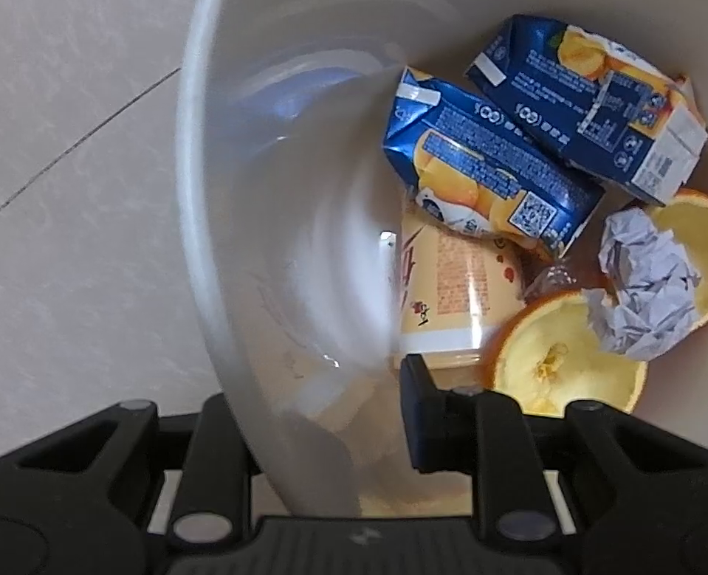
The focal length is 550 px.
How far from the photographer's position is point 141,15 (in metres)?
0.33

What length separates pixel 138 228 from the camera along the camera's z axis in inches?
12.90

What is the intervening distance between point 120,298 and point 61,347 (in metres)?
0.06

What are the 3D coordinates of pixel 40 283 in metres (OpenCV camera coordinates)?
(-0.208, 0.001, 0.328)

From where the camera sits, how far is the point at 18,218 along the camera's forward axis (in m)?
0.33

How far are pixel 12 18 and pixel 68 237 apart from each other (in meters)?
0.20

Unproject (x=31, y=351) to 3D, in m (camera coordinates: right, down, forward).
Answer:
(-0.215, 0.047, 0.326)

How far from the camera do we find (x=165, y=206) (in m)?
0.33

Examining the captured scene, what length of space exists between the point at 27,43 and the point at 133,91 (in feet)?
0.37

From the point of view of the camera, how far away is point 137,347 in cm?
32.6

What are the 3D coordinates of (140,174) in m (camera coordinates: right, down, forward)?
(-0.135, -0.069, 0.328)

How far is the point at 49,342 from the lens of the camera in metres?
0.33

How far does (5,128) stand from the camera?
33.4cm

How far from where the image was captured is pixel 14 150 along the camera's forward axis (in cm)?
33.2

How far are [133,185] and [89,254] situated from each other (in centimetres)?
5.3

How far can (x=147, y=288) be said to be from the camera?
32.7cm

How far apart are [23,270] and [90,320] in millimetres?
64
